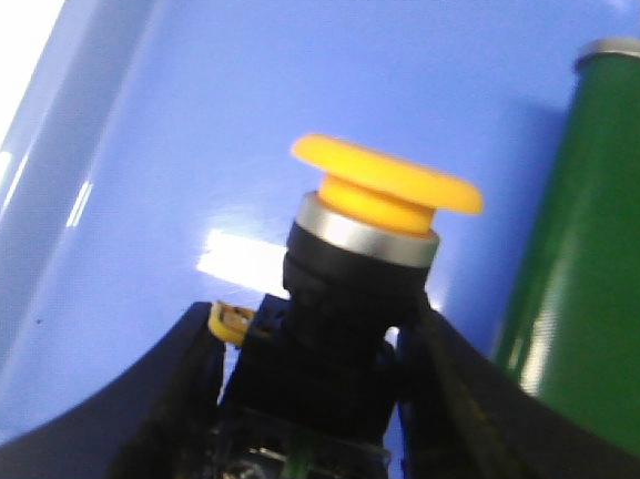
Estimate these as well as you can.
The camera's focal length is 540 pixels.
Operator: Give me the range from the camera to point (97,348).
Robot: 9.5 in
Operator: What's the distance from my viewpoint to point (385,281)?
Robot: 4.1 in
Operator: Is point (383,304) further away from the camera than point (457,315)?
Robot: no
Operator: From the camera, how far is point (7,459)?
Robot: 2.5 in
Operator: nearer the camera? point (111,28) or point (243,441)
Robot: point (243,441)
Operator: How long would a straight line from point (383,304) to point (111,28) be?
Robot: 8.2 in
